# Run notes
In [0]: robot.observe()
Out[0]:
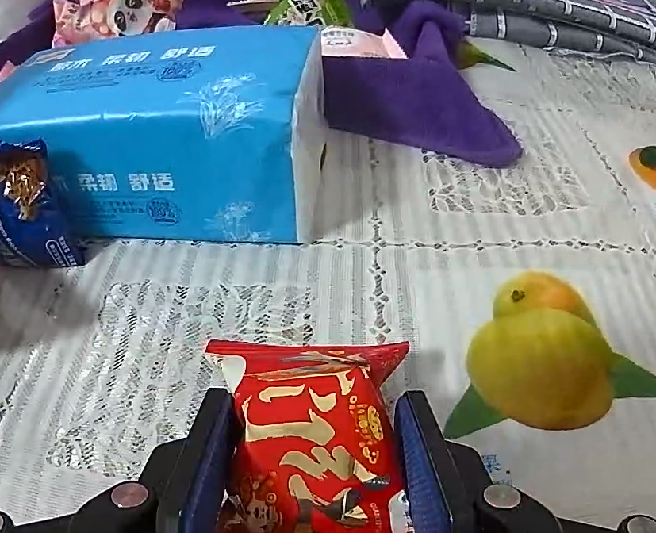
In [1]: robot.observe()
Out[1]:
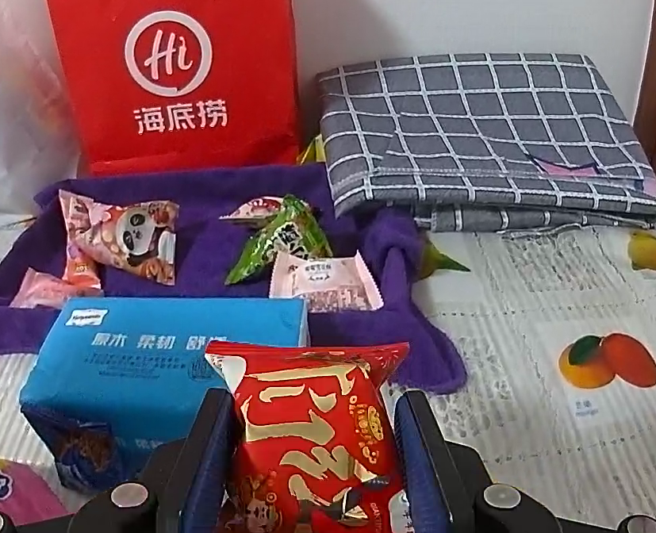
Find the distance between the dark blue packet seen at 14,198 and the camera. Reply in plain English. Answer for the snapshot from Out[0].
0.158 m or so.

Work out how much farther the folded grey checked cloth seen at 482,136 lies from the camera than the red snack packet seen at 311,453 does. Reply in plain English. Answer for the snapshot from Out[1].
That's about 0.357 m.

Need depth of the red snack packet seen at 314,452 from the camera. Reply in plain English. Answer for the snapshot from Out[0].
0.099 m from the camera.

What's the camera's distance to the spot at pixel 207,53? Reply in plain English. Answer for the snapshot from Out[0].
Looks like 0.173 m.

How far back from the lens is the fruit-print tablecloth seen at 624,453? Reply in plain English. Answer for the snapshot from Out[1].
The camera is 0.237 m from the fruit-print tablecloth seen at 624,453.

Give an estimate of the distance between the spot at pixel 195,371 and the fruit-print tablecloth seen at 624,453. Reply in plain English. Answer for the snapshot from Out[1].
roughly 0.249 m

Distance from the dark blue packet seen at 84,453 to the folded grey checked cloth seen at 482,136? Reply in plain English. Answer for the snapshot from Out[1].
I'd say 0.430 m.

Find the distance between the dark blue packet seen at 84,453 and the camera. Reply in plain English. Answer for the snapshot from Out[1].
Roughly 0.216 m from the viewpoint.

